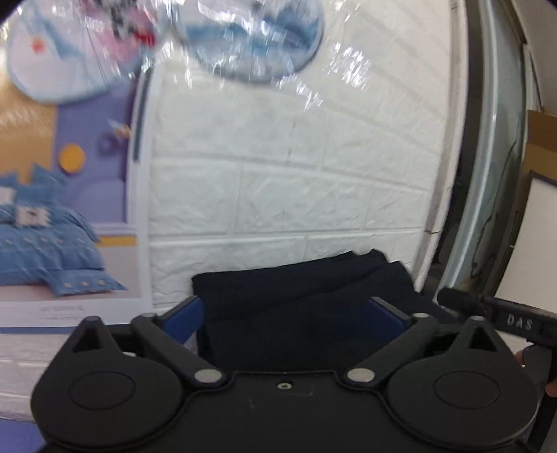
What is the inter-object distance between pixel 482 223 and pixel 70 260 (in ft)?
2.948

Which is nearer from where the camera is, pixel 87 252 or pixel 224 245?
pixel 87 252

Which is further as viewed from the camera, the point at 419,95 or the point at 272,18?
the point at 419,95

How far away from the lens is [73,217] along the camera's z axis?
150 mm

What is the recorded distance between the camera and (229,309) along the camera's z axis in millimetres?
215

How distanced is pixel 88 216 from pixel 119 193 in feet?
0.104

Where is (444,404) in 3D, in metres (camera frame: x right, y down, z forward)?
(0.037, 0.038, 0.043)

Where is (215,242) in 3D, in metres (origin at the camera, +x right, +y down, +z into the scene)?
(-0.064, 0.002, 0.233)

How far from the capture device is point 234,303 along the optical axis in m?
0.219

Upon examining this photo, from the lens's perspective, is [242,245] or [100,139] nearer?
[100,139]

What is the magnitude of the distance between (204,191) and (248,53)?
0.133m

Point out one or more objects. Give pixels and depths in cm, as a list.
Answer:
- dark navy pants (299, 296): 24.6 cm
- bedding poster (66, 216): 14.7 cm

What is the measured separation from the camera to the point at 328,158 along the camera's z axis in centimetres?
27.3

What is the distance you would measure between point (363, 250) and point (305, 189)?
0.145 m

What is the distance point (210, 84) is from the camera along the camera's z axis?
183 millimetres

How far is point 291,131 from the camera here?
239mm

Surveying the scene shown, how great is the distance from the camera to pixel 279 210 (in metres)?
0.261

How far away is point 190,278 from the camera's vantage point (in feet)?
0.746
